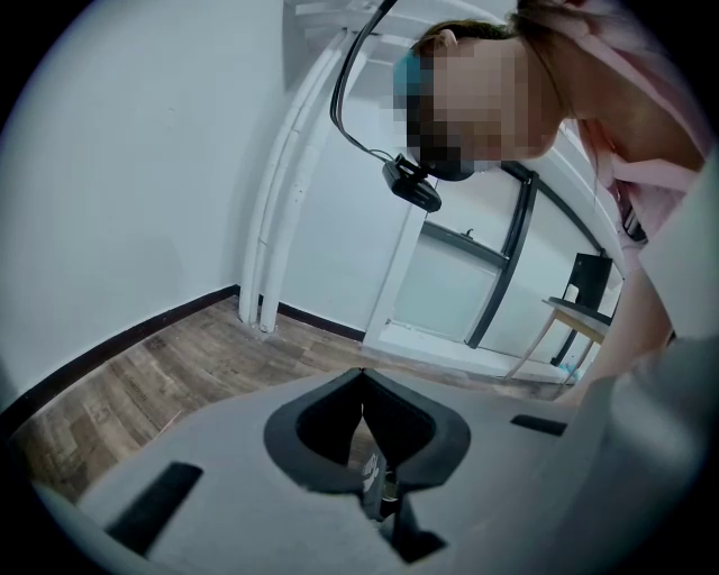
how far away is the surface at (361, 273) from the camera in this shot
Tell me briefly.
=> Approximately 0.996 m.
camera to the surface at (376, 290) distance pls
Tell me briefly.
=> Looks like 1.016 m.
depth from camera for the surface at (491, 335)
Tell me briefly.
=> Close to 1.305 m.
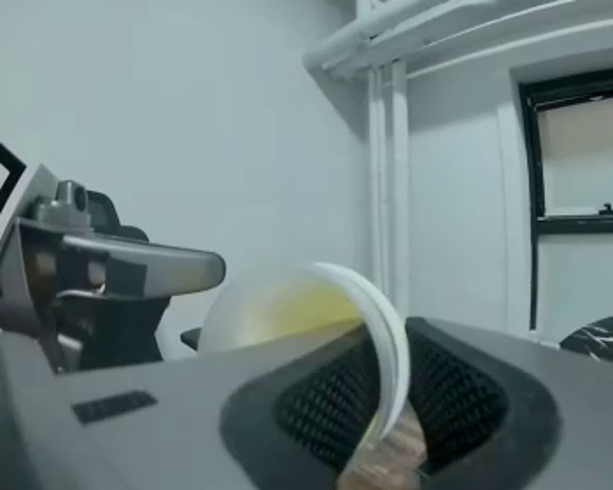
how far away is the surface at (421, 279) from the camera in this shot
Tell me briefly.
=> Approximately 1.592 m.
camera to the surface at (319, 230) distance pls
Tell me briefly.
=> Looks like 1.706 m.
depth from camera for the surface at (443, 305)
Tell me briefly.
=> Close to 1.483 m.
